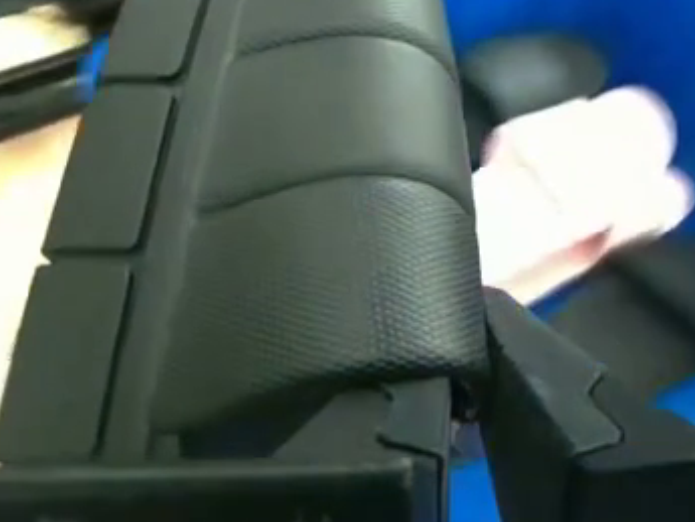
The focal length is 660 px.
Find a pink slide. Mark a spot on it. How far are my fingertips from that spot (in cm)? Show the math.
Where the fingertips would meet: at (474, 314), depth ≈ 10.9 cm
Pink slide: at (579, 190), depth ≈ 47.8 cm
Ahead = object depth − fingertip depth = 47.8 − 10.9 = 36.9 cm
Right of the fingertips ≈ 11.2 cm
Down from the fingertips ≈ -2.7 cm
Distance = √(ahead² + right² + down²) = √(36.9² + 11.2² + (-2.7)²) = 38.7 cm
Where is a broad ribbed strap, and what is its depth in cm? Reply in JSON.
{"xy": [373, 329], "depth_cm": 7.9}
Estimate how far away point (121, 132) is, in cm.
10.0
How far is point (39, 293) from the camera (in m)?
0.090
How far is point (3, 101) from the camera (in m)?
0.630
